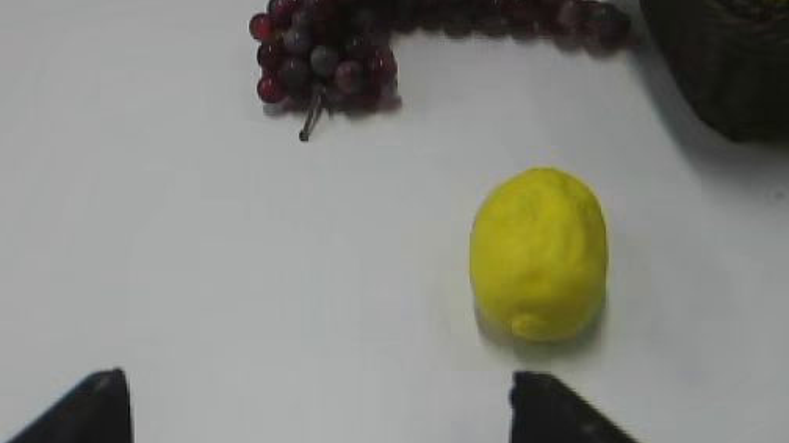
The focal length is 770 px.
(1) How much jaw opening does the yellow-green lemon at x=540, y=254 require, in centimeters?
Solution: 6 centimeters.
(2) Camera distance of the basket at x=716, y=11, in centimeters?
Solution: 36 centimeters.
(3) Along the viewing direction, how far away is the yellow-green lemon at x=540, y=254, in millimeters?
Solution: 331 millimeters.
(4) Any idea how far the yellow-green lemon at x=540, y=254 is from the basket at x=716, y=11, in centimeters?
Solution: 14 centimeters.
